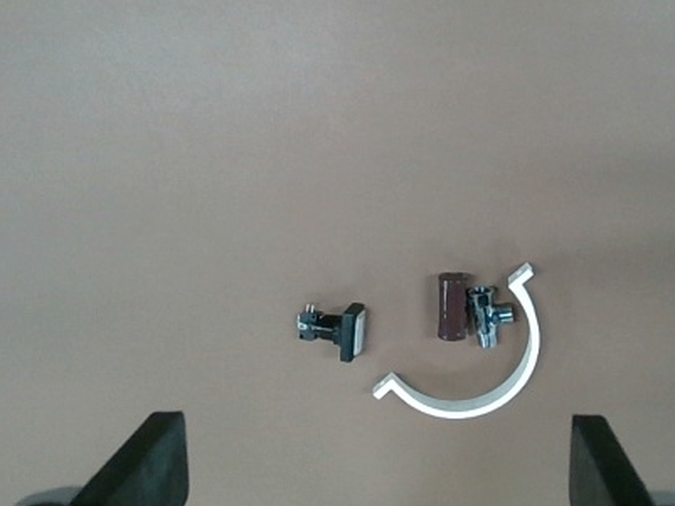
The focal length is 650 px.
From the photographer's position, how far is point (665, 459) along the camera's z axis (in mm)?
643

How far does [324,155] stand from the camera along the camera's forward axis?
2.047ft

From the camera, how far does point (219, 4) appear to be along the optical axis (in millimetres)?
604

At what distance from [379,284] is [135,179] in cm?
25.9

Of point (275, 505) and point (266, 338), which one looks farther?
point (275, 505)

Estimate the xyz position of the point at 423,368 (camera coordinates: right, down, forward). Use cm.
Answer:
(8.8, 11.6, 66.1)

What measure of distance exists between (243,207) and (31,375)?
0.965ft

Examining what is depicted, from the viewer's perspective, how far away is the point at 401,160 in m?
0.613

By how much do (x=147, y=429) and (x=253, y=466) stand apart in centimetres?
60.0

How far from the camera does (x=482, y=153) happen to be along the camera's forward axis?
0.599m

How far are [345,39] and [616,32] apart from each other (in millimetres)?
248

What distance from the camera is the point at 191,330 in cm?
69.0

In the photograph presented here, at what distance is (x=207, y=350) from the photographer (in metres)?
0.693

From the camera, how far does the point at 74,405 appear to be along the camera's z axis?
2.399 ft

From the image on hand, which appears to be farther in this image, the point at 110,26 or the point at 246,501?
the point at 246,501

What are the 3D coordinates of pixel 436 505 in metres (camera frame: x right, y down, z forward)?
(0.106, 0.264, 0.695)

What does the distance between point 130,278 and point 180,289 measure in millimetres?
52

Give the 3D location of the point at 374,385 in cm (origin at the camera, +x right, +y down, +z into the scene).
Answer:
(3.9, 13.4, 67.2)

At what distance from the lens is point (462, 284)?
0.611 m

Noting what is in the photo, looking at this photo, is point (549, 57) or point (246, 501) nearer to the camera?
point (549, 57)

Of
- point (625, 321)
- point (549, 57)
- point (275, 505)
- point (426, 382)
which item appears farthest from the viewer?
point (275, 505)

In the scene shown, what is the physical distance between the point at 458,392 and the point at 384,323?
0.104 m

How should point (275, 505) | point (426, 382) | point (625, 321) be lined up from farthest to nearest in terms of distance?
point (275, 505) → point (426, 382) → point (625, 321)
